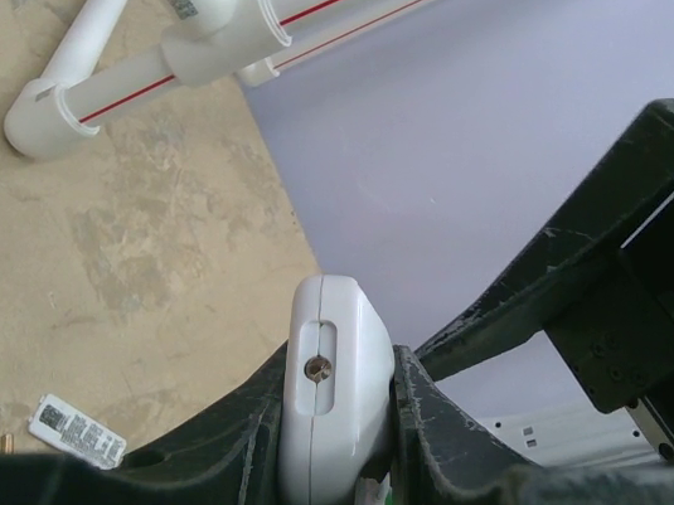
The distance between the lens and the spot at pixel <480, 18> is 68 centimetres.
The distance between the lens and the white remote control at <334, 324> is 11 centimetres.
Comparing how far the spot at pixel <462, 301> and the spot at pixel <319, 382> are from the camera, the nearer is the spot at pixel <319, 382>.
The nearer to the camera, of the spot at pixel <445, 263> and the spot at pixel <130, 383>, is the spot at pixel <130, 383>.
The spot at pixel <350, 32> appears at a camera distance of 67 centimetres.
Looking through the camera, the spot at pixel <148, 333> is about 39 centimetres away.
